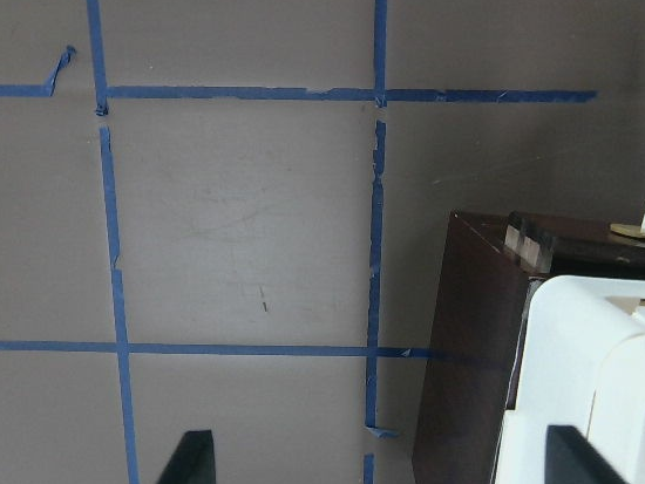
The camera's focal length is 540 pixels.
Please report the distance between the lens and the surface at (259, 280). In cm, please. 50.4 cm.
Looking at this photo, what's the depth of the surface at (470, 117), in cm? 46.4 cm.
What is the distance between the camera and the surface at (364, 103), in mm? 464 mm.
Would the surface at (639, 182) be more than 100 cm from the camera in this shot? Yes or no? No.
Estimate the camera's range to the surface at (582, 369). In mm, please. 223 mm.
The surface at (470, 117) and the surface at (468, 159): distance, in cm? 3.6 cm.
